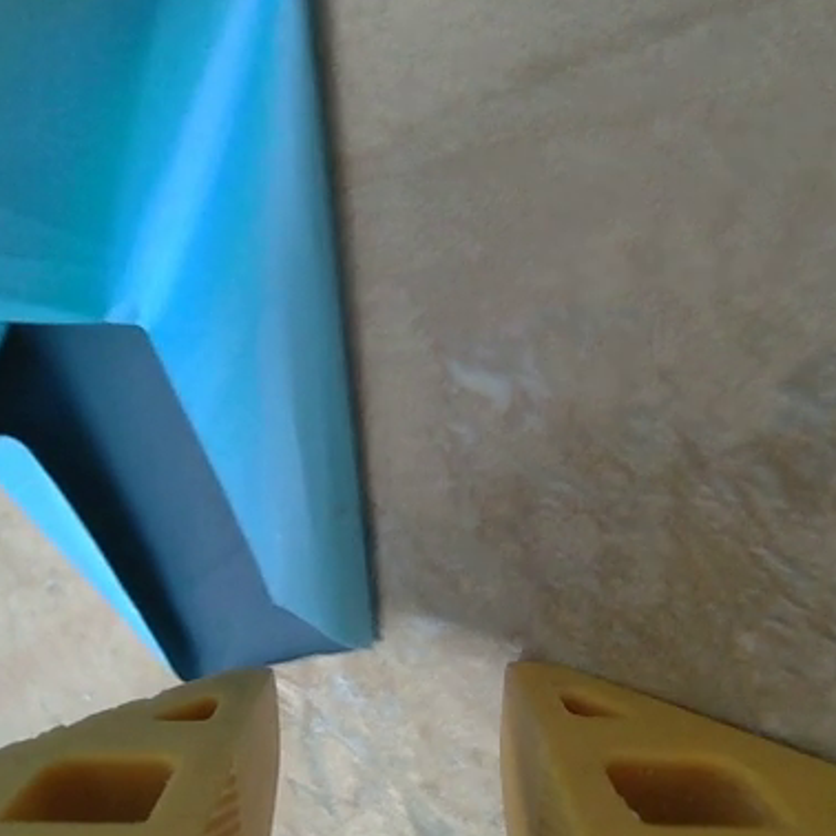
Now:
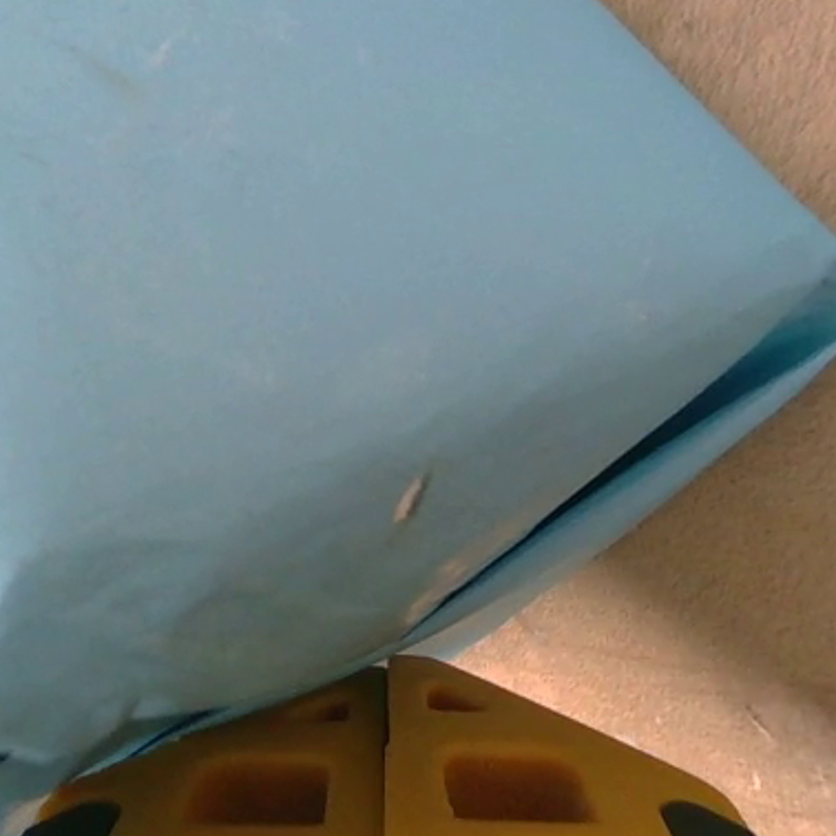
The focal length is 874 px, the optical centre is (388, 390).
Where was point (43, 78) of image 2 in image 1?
out of view
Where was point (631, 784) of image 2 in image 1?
on the gripper
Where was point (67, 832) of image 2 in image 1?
on the gripper
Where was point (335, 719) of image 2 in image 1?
on the gripper
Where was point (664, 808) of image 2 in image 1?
on the gripper
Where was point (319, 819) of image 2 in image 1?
on the gripper
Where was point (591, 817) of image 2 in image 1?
on the gripper
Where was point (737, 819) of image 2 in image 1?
on the gripper
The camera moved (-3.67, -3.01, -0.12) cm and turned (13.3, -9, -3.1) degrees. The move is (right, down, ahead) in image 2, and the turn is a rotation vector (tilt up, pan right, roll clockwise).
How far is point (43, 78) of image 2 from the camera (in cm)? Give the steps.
Same point in image 1: out of view, so can't triangulate
Depth by eye ≈ 6.8 cm
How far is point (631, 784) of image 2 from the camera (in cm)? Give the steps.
Same point in image 1: it moves with the camera, so can't triangulate
Depth by eye ≈ 6.7 cm
